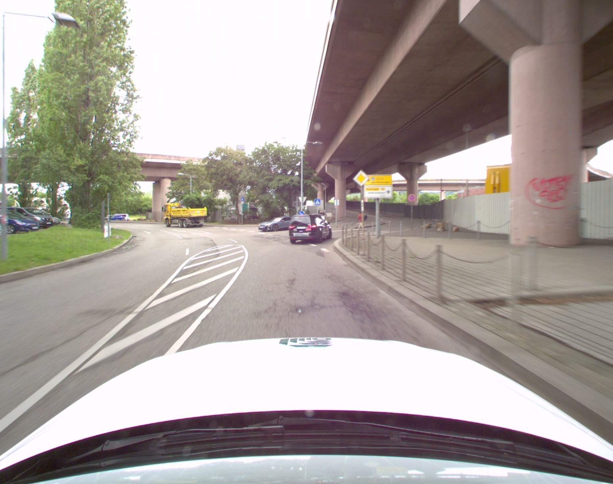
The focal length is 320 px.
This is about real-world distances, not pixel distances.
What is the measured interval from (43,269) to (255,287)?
25.7 feet

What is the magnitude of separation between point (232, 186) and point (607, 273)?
141 ft

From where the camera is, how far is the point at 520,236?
37.6 ft

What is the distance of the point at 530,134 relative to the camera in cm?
1089

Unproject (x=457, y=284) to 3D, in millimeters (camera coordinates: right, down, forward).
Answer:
(2863, 793, 6210)

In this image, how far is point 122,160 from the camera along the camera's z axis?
31468mm

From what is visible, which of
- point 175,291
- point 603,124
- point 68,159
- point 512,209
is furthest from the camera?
point 603,124

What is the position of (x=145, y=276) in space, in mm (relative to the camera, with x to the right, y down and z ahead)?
(-4649, 954, 9140)

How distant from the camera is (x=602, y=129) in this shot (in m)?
34.1

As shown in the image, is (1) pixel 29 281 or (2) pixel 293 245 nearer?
(1) pixel 29 281

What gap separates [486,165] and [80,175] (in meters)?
34.8

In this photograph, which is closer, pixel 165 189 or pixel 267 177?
pixel 267 177

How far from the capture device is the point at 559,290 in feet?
17.6

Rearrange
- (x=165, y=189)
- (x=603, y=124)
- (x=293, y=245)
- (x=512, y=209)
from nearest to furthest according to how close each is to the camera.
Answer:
(x=512, y=209) → (x=293, y=245) → (x=603, y=124) → (x=165, y=189)

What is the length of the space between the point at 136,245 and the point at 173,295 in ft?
51.9

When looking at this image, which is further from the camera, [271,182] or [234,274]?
[271,182]

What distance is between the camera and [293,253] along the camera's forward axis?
44.8 ft

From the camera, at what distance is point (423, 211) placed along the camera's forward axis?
51.3m

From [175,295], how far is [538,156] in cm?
1200

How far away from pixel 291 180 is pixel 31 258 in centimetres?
4060

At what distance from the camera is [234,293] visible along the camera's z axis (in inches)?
262

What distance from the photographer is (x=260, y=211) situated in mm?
54357

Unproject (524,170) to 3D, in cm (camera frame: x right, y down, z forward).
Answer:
(762, -249, 1113)
